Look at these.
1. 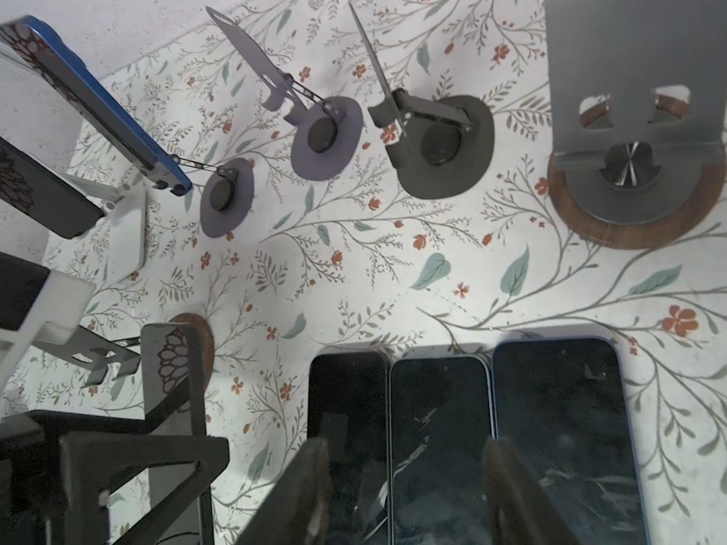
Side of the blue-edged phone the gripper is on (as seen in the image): right
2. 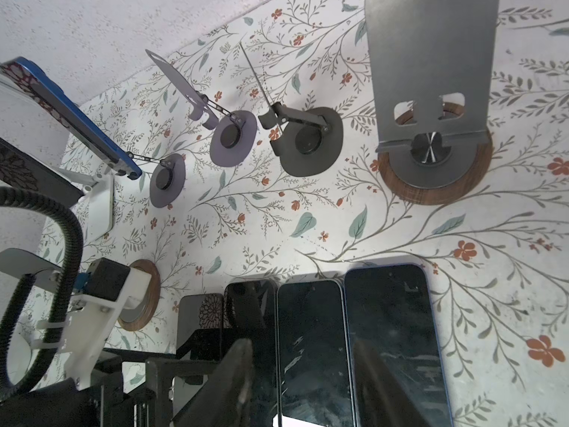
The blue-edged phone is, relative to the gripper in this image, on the left.
